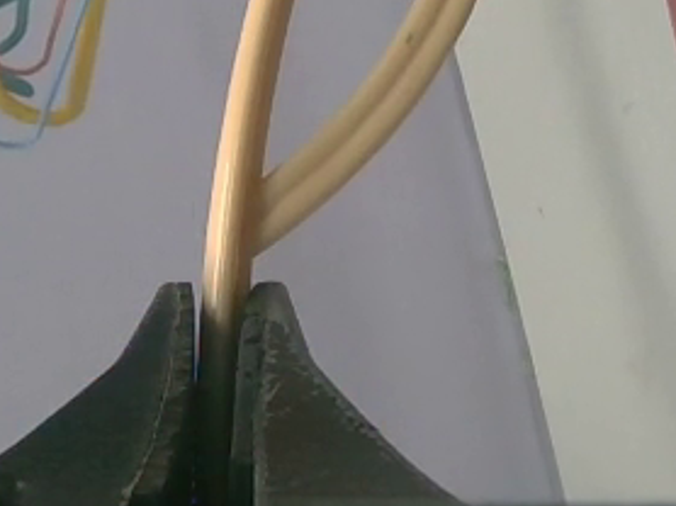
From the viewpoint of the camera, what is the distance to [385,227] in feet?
2.548

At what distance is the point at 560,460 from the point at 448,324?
131 millimetres

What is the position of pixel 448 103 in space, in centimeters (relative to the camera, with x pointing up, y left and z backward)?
(13.2, -9.6, -82.5)

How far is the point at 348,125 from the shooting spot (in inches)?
5.90

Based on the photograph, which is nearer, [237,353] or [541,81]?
[237,353]

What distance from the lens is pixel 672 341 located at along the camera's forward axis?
607 millimetres

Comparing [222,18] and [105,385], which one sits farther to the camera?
[222,18]

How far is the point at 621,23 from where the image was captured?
61.3cm

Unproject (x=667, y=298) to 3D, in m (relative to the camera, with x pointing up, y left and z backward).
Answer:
(-0.026, -0.204, -0.606)

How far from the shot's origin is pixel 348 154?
0.487 ft

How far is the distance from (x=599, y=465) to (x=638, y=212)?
0.607 feet

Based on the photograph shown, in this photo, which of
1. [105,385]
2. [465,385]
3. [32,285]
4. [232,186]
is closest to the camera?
[105,385]

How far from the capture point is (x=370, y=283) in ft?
2.492

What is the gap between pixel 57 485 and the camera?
0.076m

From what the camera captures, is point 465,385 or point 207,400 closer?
point 207,400

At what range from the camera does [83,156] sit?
0.705 meters

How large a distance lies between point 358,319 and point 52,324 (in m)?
0.232

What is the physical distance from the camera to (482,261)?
798mm

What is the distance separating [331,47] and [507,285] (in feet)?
0.815

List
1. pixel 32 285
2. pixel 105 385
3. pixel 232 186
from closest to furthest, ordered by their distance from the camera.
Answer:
pixel 105 385
pixel 232 186
pixel 32 285

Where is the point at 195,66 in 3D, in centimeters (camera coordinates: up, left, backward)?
(15.2, 11.6, -75.5)

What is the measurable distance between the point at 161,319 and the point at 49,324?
56.8 cm

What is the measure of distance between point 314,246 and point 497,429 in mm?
201
